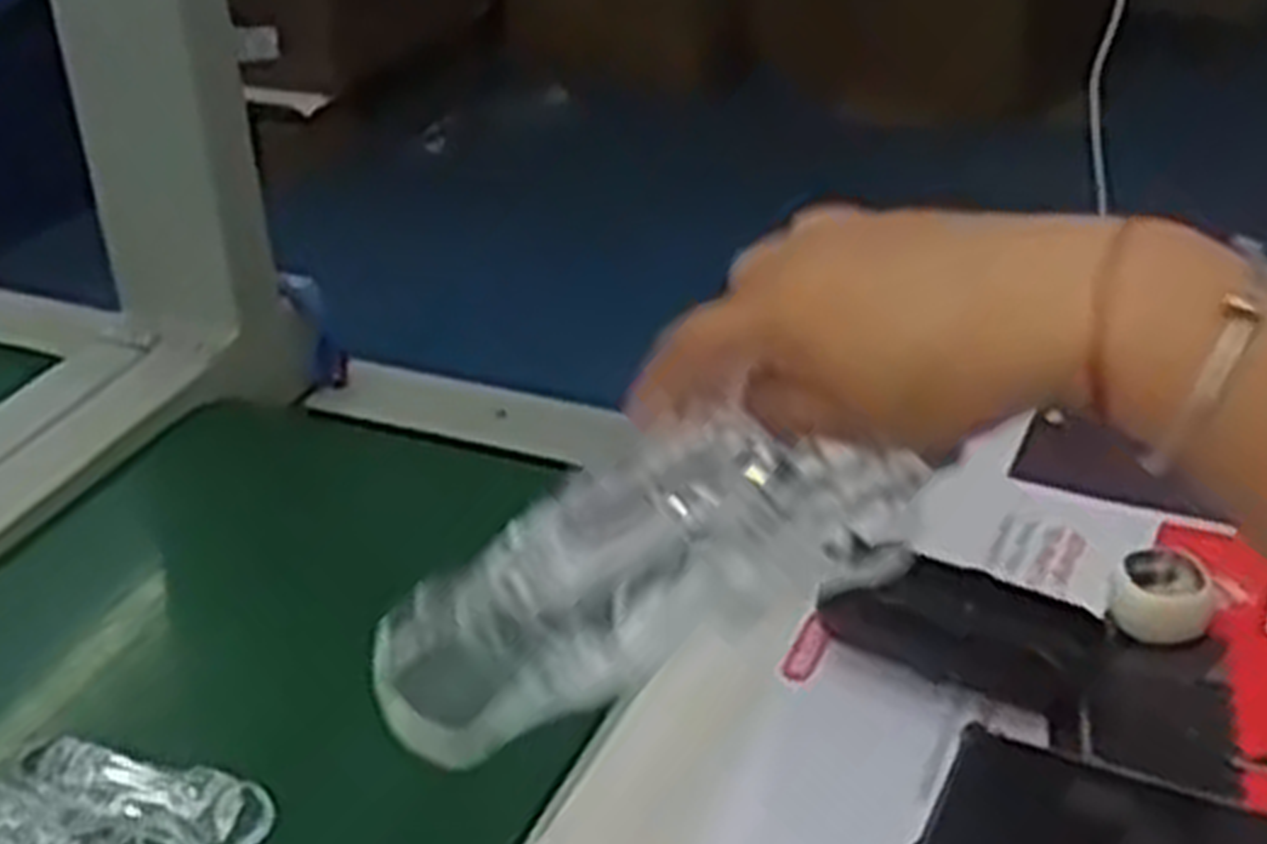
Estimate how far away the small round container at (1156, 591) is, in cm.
68.1
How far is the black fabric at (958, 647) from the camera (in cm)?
66.4
